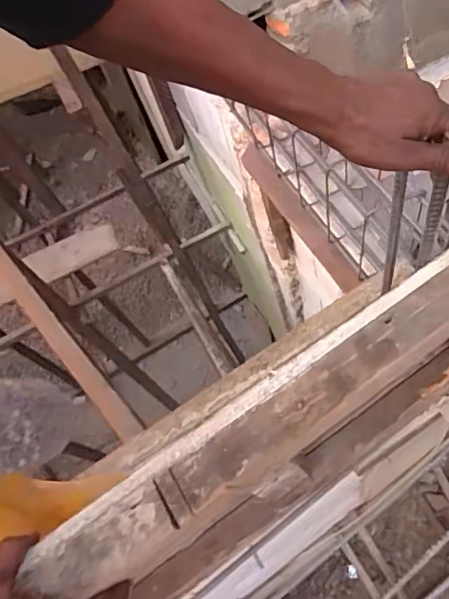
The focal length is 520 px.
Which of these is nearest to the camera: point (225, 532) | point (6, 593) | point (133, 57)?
point (133, 57)

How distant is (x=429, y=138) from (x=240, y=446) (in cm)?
33.0

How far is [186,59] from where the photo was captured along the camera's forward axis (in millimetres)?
326

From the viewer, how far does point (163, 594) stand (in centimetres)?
81.1

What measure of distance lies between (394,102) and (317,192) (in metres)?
1.019

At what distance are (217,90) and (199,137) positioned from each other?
1.861m

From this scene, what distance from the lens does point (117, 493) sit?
1.777 feet

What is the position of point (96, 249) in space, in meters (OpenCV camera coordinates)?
(-0.574, -0.280, 2.834)

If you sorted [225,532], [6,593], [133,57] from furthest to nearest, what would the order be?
1. [225,532]
2. [6,593]
3. [133,57]

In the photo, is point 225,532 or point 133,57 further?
point 225,532

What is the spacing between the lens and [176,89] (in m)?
2.040

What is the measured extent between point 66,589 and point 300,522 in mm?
1272

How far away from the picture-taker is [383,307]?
0.530m

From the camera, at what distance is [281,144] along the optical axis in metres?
1.494

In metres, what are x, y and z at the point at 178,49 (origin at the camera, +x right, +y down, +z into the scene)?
(-0.024, -0.154, 0.318)

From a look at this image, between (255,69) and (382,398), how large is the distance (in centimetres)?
60.3

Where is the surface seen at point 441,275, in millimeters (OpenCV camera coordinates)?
(236, -27, 523)

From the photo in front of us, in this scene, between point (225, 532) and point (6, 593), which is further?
point (225, 532)

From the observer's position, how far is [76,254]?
9.289 feet

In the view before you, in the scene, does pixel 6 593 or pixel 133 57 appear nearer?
pixel 133 57

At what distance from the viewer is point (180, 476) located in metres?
0.531

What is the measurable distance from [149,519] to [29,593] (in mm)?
105

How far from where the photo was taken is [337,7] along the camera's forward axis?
1.312 m
